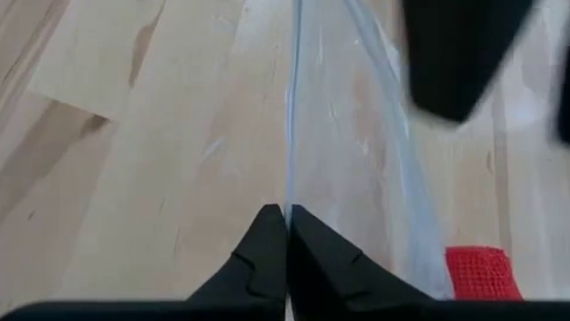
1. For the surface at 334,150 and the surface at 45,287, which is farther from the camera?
the surface at 334,150
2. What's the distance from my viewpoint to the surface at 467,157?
29.4cm
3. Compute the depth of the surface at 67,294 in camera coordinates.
14.7cm
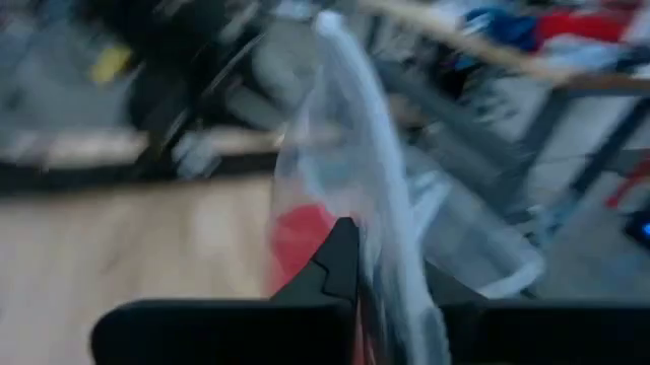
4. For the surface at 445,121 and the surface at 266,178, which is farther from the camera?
the surface at 445,121
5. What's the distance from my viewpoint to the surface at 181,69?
26.7cm
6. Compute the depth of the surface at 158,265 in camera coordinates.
42.5cm
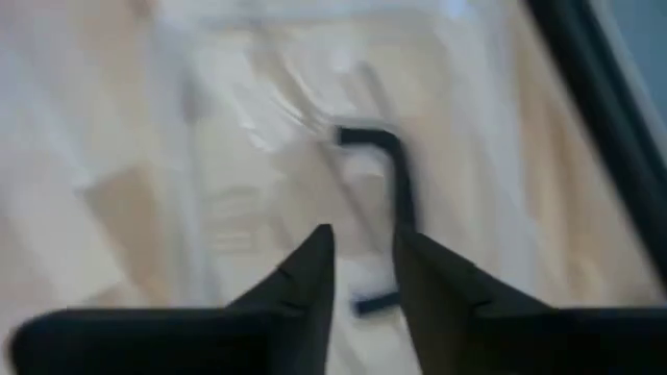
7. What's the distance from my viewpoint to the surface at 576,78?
19.0cm
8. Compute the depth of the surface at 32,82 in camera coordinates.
16.6cm
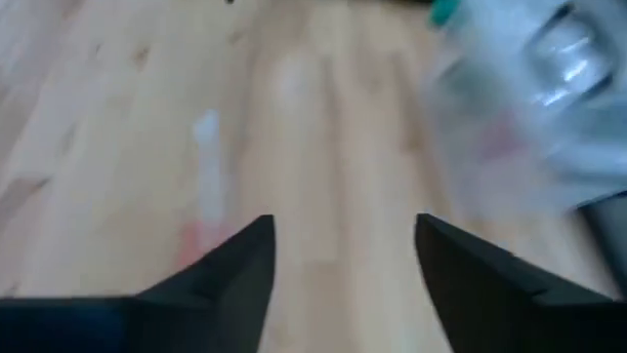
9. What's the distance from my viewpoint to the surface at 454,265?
8.1cm
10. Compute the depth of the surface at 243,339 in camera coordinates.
7.3cm
